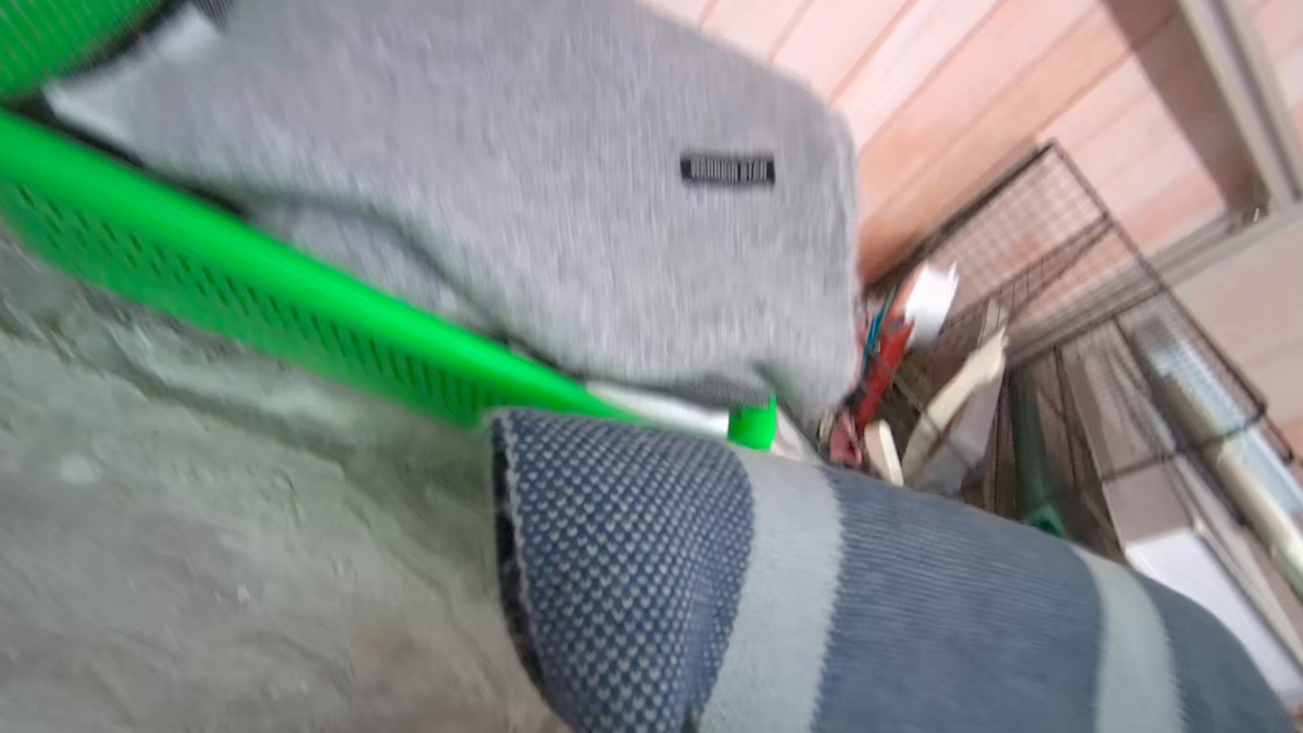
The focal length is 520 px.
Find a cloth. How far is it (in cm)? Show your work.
Position in the image: (448, 125)
Edge pixels: (233, 7), (853, 317)
Size in the image = √((853 - 233)² + (317 - 7)²) = 693 px
True size ≈ 30.3 cm
Distance = focal length · true size / size in the image = 520 · 30.3 / 693 = 22.7 cm
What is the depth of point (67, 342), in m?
0.202
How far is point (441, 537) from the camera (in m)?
0.248
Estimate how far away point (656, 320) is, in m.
0.224
